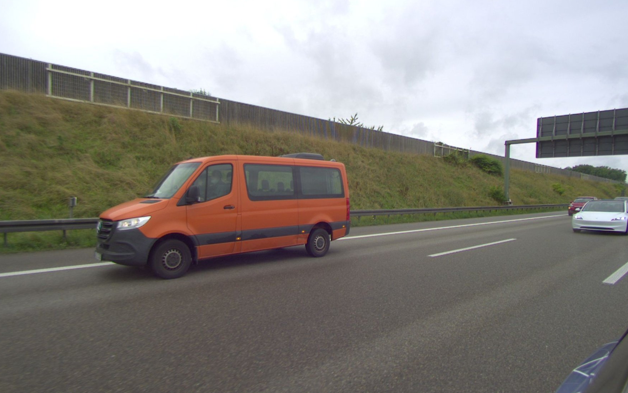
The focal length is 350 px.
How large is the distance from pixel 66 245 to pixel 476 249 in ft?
37.8

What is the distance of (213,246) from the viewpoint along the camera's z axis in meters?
6.76

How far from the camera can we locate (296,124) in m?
31.6

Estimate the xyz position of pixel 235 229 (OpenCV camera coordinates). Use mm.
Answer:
(-1578, 631, 7103)

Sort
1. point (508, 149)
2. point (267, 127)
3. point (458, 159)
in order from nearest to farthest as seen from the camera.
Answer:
point (267, 127) < point (508, 149) < point (458, 159)

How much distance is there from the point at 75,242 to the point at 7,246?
157 centimetres

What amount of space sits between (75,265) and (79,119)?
568 inches

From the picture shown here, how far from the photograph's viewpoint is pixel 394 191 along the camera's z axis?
29.6 meters

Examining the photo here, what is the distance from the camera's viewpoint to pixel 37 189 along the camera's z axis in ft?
43.4

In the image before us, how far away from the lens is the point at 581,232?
15226 millimetres

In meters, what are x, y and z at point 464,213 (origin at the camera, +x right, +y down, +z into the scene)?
(10.74, 1.16, 25.81)

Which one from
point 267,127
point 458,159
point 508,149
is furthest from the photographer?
point 458,159

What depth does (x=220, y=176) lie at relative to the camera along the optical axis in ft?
22.8

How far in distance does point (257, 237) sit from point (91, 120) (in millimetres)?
16334

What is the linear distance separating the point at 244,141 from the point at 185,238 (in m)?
18.9

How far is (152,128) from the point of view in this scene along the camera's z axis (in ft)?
67.6

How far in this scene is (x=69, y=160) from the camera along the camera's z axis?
14.9m

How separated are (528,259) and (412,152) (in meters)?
37.0

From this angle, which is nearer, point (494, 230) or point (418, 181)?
point (494, 230)

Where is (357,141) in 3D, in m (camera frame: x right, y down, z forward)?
(4.58, -5.57, 37.39)

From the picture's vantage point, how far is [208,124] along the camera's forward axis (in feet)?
80.5

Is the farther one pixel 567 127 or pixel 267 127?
pixel 567 127
